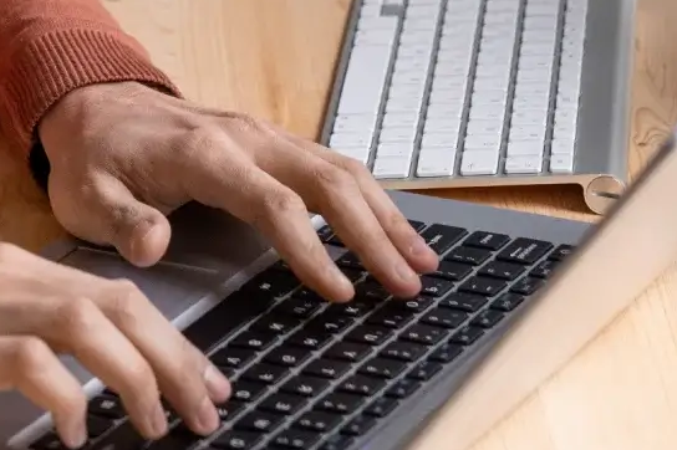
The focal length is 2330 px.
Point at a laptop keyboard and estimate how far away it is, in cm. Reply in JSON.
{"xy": [322, 364], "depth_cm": 86.4}
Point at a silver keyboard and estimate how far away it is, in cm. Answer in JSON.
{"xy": [488, 81], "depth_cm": 106.6}
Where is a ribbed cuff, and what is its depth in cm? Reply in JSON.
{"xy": [67, 76], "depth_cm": 103.3}
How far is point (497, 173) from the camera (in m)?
0.987
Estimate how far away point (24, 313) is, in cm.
84.3
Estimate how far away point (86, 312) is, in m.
0.835
